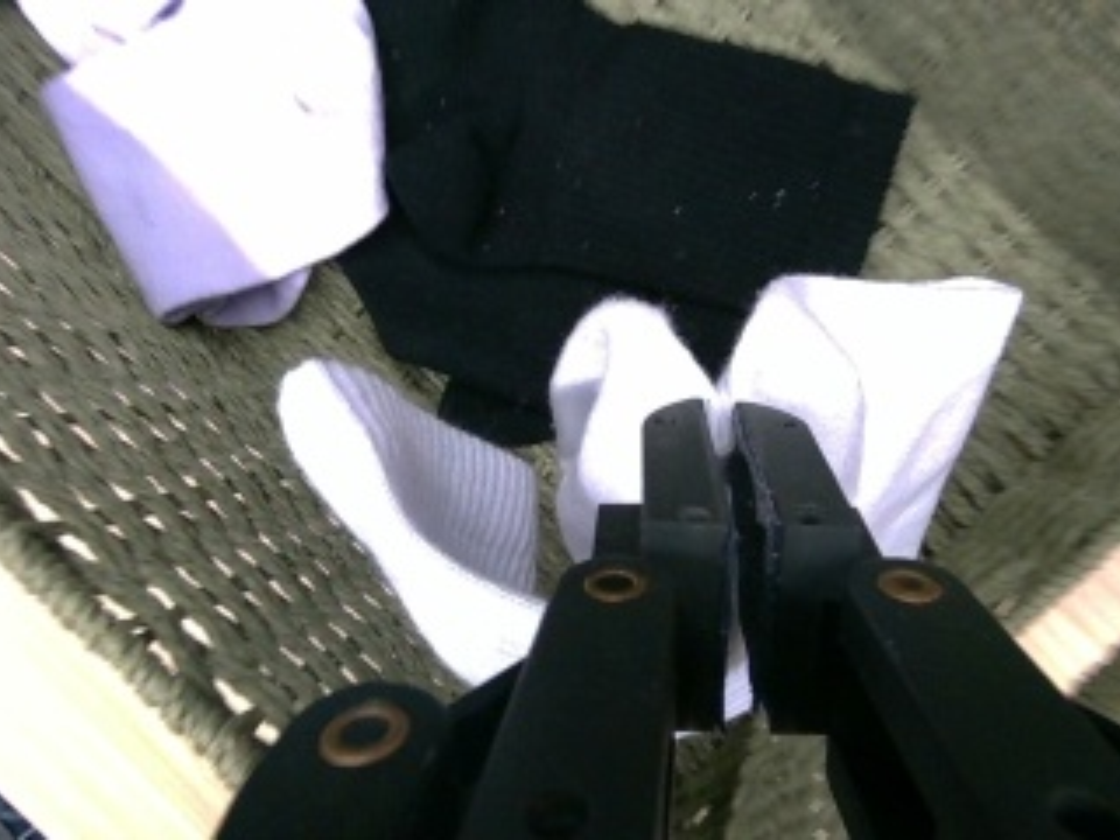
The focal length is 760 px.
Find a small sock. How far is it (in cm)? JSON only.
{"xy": [225, 148], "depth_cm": 22.4}
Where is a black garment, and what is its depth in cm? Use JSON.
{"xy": [642, 162], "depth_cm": 22.3}
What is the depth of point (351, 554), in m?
0.210
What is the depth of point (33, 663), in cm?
26.1
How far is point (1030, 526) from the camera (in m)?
0.204
